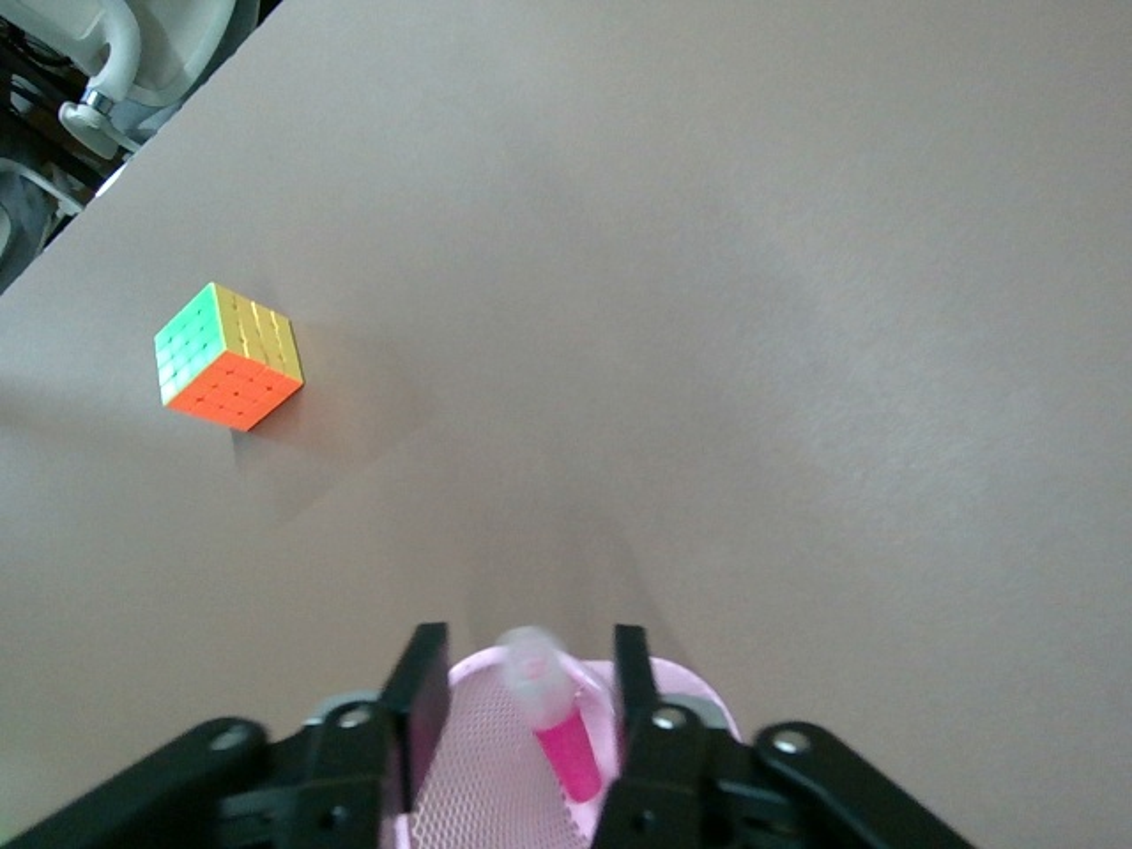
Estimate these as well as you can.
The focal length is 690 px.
the colourful puzzle cube width (real) - 90 millimeters
foreground pick, the pink marker vs the colourful puzzle cube - The pink marker
true distance the colourful puzzle cube at (230, 358) to the pink marker at (566, 752) - 308 millimeters
